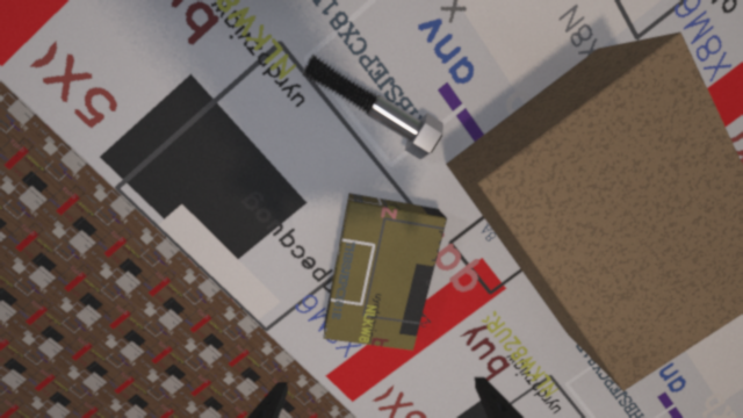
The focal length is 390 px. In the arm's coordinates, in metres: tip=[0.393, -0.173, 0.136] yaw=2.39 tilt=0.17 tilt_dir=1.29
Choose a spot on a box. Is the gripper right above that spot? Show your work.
Box: at (382, 272)
Going straight down, the gripper lands at: (364, 268)
Gap right in the image ≈ 0.013 m
Gap up in the image ≈ -0.004 m
Image right, in the arm's axes = (cos(yaw), sin(yaw)) = (cos(2.39), sin(2.39)) = (-0.731, 0.683)
Image up, in the arm's axes = (-sin(yaw), cos(yaw)) = (-0.683, -0.731)
Move = gap right × image right + gap up × image up = 0.013 × (-0.731, 0.683) + (-0.004) × (-0.683, -0.731) = (-0.007, 0.012) m
New position = tip + move = (0.393, -0.173) + (-0.007, 0.012) = (0.386, -0.161) m
Length of the move = √((-0.007)² + 0.012²) = 0.014 m
Lined up (within 0.02 m)? 0.014 < 0.02, so yes
